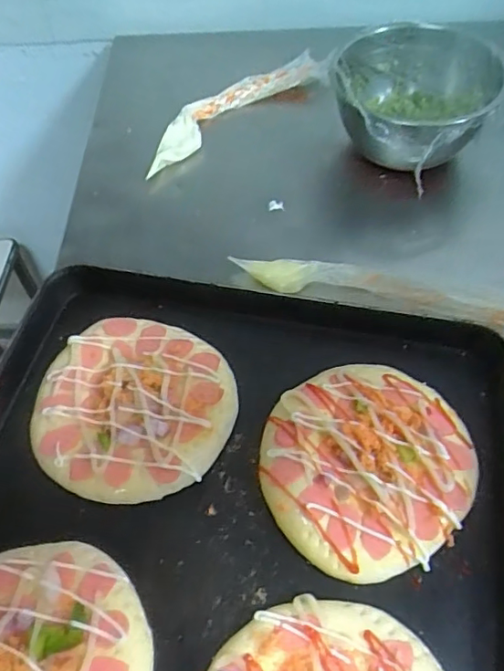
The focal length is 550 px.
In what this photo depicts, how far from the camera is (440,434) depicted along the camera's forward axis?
39.6 cm

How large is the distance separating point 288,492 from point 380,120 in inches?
14.32

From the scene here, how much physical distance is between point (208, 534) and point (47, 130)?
73.7 cm

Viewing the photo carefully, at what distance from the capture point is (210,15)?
2.433 ft

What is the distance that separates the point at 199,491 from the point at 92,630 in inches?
4.42

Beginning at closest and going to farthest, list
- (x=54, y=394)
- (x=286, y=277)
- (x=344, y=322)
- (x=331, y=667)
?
(x=331, y=667) < (x=54, y=394) < (x=344, y=322) < (x=286, y=277)

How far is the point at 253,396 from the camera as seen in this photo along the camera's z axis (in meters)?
0.522

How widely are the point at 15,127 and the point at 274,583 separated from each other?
0.818 m

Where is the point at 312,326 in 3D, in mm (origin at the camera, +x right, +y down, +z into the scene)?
(53, -8, 481)

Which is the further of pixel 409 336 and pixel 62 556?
pixel 409 336

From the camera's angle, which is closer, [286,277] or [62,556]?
[62,556]

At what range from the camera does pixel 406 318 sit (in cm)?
45.8

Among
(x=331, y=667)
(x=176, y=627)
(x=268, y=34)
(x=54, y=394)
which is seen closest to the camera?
(x=331, y=667)

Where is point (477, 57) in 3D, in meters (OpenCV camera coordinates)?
(0.242, -0.297, 0.592)

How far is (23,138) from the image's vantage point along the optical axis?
898 millimetres

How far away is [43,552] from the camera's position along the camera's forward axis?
36.5 cm

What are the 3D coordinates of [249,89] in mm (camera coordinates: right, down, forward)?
(-3, -299, 670)

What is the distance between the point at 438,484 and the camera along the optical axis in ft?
1.232

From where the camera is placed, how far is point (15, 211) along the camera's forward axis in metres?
1.036

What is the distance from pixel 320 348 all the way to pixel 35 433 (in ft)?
0.803

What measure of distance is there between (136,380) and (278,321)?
137 mm

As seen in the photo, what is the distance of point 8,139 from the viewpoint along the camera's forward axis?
0.903m

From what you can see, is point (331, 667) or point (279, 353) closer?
point (331, 667)
